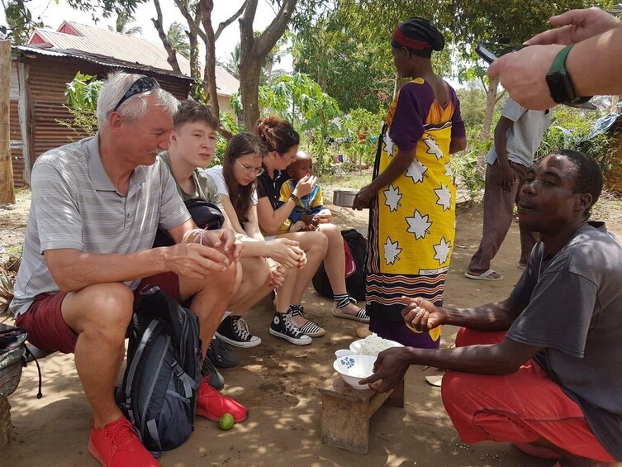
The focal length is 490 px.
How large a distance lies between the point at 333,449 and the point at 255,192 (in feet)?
6.03

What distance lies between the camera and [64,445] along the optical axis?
2.25m

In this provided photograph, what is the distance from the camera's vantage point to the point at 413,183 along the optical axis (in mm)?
2896

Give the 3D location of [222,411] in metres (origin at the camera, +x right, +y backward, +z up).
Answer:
(-0.44, -2.48, -0.89)

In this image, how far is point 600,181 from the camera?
193cm

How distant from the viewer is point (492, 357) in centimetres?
187

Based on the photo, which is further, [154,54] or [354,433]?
[154,54]

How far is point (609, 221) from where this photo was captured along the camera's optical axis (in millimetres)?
7909

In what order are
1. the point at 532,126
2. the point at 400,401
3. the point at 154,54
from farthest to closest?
the point at 154,54, the point at 532,126, the point at 400,401

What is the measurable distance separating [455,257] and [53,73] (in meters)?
10.3

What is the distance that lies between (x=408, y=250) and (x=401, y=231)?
0.12 metres

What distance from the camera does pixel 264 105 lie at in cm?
896

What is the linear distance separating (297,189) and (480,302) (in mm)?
2006

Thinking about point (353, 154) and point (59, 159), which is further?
point (353, 154)

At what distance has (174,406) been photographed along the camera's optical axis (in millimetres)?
2233

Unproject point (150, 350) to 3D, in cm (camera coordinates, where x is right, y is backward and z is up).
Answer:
(-73, -226, -53)

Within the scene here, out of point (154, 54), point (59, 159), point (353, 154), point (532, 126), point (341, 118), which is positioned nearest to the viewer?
point (59, 159)

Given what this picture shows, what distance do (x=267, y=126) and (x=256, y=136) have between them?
36 cm

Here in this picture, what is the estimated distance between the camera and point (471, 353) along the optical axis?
193 cm

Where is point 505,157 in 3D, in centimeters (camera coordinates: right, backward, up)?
(188, -473, 73)

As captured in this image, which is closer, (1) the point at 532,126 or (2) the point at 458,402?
(2) the point at 458,402

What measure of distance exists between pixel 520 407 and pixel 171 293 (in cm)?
168

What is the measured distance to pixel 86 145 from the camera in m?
2.29
